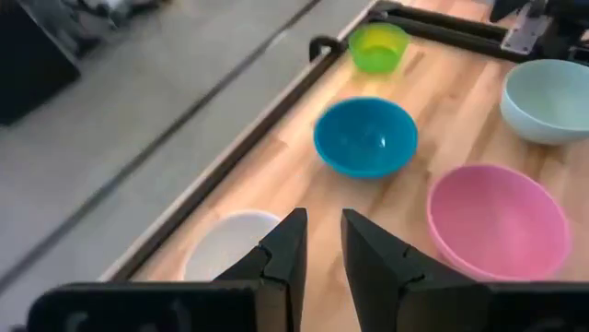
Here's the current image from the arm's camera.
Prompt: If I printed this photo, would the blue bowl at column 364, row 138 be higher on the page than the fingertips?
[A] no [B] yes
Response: [B]

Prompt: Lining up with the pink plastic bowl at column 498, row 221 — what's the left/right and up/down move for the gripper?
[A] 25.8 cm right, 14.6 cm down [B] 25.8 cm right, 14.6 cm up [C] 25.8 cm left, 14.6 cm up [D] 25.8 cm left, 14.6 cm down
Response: [A]

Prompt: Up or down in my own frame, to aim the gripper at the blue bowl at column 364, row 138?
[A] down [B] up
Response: [A]

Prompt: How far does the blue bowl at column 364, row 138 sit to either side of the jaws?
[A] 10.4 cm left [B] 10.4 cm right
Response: [B]

